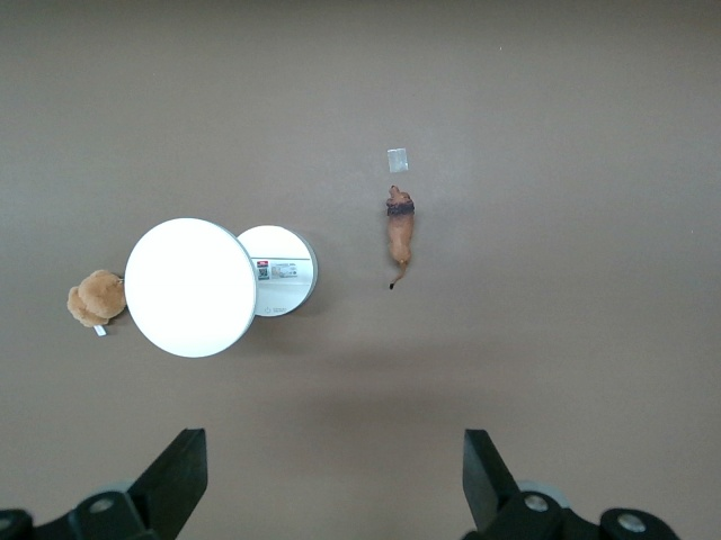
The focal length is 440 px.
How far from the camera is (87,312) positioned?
0.57m

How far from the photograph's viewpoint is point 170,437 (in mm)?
616

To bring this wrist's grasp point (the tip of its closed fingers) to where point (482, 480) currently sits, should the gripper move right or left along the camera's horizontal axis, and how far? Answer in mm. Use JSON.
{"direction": "right", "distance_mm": 44}

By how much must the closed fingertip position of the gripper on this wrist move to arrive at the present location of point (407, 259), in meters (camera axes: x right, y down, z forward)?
(0.064, -0.082, 0.382)

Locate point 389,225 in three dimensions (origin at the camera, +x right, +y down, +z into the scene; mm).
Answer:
(31, -61, 538)

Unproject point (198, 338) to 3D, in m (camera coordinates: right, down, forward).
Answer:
(-0.138, 0.053, 0.364)

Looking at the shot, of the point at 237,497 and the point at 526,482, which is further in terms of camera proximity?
the point at 237,497

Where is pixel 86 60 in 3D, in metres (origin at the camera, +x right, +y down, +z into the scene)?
(-0.376, -0.291, 0.585)

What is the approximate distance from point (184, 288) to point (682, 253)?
0.60m

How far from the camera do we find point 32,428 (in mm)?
626

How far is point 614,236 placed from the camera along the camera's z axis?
56.8 centimetres

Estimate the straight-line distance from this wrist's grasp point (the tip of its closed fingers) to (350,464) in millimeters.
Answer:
486

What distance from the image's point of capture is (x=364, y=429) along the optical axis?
0.60 m

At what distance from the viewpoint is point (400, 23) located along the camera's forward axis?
1.844 feet

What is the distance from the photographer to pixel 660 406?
580 millimetres

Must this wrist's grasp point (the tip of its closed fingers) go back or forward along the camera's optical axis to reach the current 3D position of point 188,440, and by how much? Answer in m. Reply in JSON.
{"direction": "back", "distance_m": 0.026}

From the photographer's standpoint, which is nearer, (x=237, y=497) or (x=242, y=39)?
(x=242, y=39)

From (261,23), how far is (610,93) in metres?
0.46

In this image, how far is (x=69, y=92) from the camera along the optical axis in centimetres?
58.9

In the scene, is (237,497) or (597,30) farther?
(237,497)

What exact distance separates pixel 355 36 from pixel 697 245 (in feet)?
1.72

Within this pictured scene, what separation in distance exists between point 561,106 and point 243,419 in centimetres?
59.8

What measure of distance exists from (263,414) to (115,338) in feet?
0.77

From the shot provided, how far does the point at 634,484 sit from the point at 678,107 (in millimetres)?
502

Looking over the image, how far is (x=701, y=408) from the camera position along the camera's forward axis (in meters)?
0.58
